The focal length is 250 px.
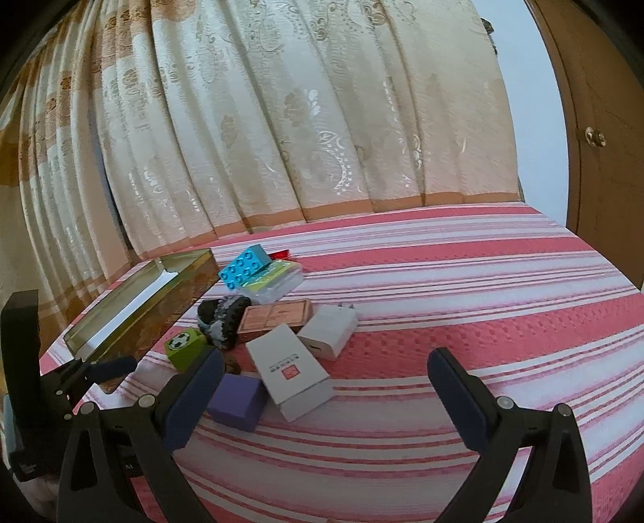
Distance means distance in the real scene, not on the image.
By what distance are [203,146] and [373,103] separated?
0.39 metres

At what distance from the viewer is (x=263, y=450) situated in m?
0.13

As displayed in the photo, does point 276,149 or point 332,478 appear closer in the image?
point 332,478

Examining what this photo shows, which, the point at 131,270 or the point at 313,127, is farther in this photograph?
the point at 131,270

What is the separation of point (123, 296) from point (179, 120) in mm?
416

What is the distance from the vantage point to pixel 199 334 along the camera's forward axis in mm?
220

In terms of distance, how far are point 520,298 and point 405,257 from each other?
0.16 metres

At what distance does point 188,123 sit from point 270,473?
2.100 ft

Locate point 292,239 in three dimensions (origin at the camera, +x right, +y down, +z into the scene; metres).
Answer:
(-0.064, -0.075, 0.479)

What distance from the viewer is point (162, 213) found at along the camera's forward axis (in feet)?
1.93

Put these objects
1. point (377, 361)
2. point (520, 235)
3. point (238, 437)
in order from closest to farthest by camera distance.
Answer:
point (238, 437), point (377, 361), point (520, 235)

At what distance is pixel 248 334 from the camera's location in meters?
0.23

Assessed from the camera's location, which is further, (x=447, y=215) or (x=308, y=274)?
(x=447, y=215)

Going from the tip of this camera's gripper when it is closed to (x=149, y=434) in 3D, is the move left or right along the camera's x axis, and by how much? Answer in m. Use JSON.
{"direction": "left", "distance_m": 0.050}

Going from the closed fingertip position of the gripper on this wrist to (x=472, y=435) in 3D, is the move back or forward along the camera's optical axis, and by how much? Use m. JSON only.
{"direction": "back", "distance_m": 0.070}

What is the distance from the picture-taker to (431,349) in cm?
18.0

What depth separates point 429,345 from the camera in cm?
18.4

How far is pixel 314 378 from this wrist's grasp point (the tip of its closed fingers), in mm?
39

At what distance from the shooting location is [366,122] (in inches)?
16.57

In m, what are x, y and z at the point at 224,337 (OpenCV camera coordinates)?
(-0.097, 0.058, 0.219)

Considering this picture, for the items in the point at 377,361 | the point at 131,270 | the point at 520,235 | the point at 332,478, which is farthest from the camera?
the point at 131,270

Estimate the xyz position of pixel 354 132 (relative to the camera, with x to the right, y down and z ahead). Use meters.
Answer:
(0.060, -0.295, 0.441)

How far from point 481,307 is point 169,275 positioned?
0.55 m

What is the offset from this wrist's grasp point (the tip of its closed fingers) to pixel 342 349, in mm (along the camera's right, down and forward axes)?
(14, 25, 76)

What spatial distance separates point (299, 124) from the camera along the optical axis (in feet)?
1.44

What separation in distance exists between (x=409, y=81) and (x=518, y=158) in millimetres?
291

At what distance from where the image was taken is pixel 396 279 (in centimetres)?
27.8
